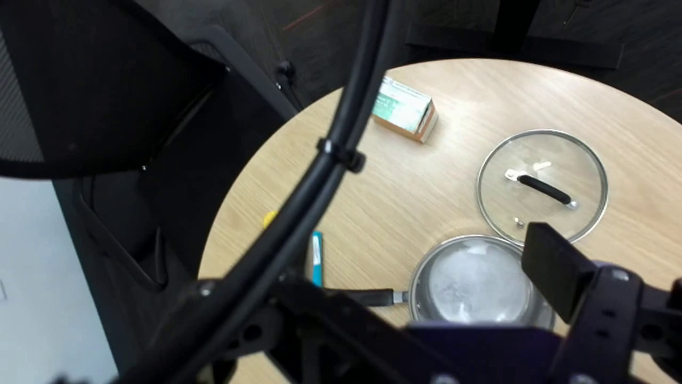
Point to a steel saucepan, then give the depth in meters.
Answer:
[479, 282], 0.581 meters

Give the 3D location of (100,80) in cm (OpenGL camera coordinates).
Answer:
(-47.1, 21.8, -75.7)

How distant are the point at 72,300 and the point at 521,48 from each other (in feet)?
5.985

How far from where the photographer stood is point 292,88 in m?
1.433

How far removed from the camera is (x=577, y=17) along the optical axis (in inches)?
47.03

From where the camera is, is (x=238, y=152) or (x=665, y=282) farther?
(x=238, y=152)

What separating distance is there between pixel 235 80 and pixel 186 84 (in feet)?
0.410

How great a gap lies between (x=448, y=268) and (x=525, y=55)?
0.878 metres

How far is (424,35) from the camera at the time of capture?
1.265 meters

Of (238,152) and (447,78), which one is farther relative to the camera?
(238,152)

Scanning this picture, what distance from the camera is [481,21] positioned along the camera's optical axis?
1277mm

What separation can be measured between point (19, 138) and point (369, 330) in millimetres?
899

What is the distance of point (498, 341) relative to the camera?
9.2 centimetres

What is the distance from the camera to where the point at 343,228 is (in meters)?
0.643

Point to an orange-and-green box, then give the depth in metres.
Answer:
(404,109), 0.497 metres

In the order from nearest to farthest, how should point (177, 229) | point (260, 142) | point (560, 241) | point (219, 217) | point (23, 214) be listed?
point (560, 241), point (219, 217), point (260, 142), point (177, 229), point (23, 214)

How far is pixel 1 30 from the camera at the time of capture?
1.945 ft

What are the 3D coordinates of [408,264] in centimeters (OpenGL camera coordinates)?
(10.1, -11.3, -61.4)

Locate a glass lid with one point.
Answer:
[565, 154]

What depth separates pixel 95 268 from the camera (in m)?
1.663
